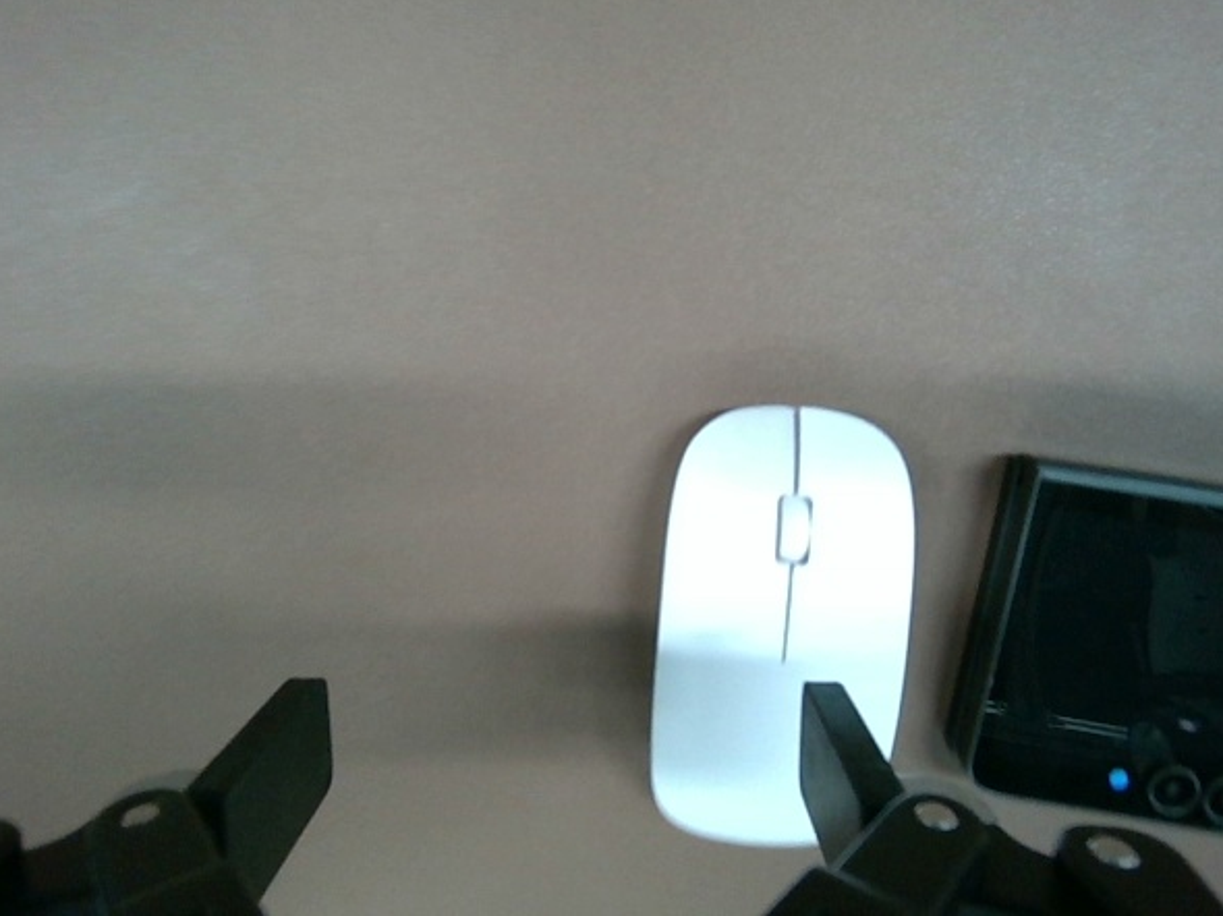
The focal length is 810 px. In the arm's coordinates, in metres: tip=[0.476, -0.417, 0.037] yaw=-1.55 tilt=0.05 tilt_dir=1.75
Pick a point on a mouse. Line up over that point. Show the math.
Mouse: pixel (786, 616)
Spot straight below the gripper: (585, 650)
Gap right in the image ~ 0.047 m
Gap up in the image ~ 0.017 m
Image right, in the arm's axes = (cos(yaw), sin(yaw)) = (cos(-1.55), sin(-1.55)) = (0.021, -1.000)
Image up, in the arm's axes = (-sin(yaw), cos(yaw)) = (1.000, 0.021)
Move = gap right * image right + gap up * image up = 0.047 * (0.021, -1.000) + 0.017 * (1.000, 0.021) = (0.018, -0.047) m
New position = tip + move = (0.476, -0.417) + (0.018, -0.047) = (0.494, -0.464) m
Distance to move = sqrt(0.018**2 + (-0.047)**2) = 0.050 m
Already lined up (within 0.02 m)? 0.050 >= 0.02, so no
